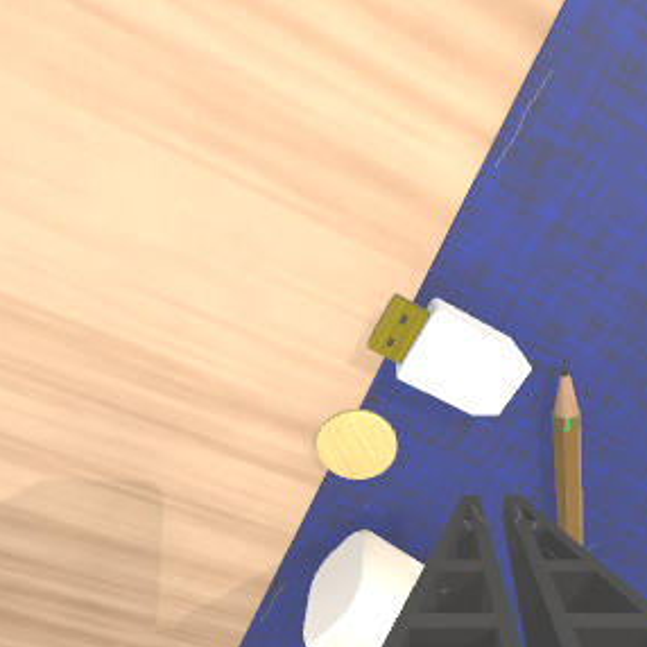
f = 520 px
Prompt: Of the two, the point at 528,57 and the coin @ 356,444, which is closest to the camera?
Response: The point at 528,57 is closer to the camera.

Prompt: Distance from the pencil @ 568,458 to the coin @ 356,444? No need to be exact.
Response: Roughly 6 cm.

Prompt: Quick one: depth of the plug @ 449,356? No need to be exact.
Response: Around 12 cm.

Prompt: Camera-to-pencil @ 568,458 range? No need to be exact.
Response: Approximately 12 cm.

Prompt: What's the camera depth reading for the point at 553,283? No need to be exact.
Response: It's about 12 cm away.

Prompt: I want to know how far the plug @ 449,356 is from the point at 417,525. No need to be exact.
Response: About 6 cm, straight-line.

